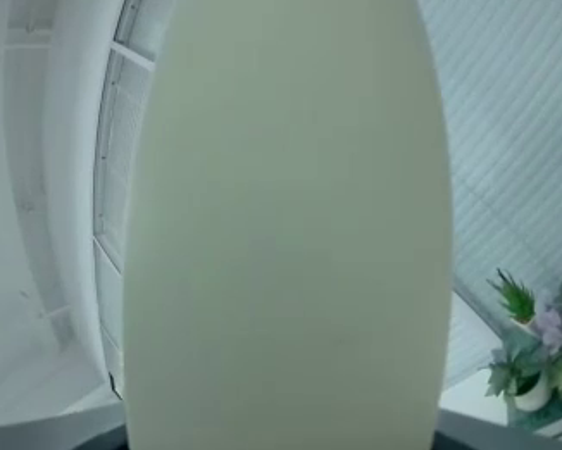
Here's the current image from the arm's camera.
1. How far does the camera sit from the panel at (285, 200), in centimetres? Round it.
6 centimetres
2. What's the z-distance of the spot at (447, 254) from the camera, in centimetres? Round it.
6 centimetres
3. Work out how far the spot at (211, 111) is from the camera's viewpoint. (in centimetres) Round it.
7 centimetres
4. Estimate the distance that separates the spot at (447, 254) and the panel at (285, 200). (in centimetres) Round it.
4 centimetres
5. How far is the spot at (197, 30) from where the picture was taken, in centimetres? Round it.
7 centimetres
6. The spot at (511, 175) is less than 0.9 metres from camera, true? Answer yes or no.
yes
